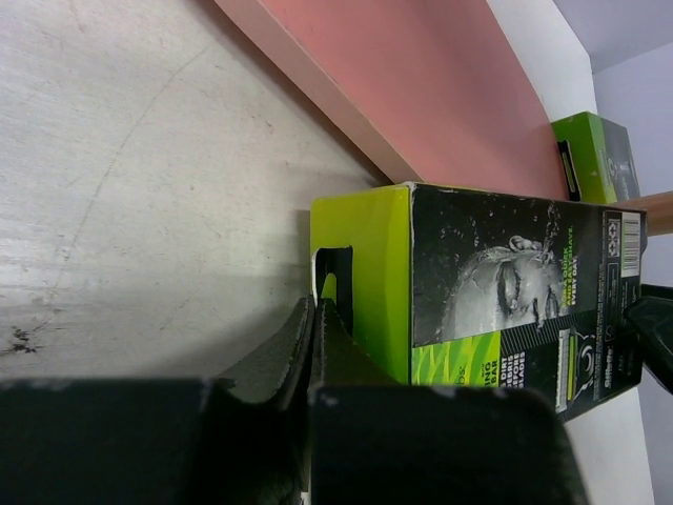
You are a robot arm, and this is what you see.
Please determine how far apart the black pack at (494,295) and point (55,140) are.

140 mm

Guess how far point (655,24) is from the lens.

586 mm

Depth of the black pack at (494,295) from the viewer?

134 mm

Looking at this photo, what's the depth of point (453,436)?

31 mm

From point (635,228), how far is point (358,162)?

142 mm

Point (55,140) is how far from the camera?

116 mm

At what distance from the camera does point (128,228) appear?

127 mm

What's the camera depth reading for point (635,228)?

204 mm

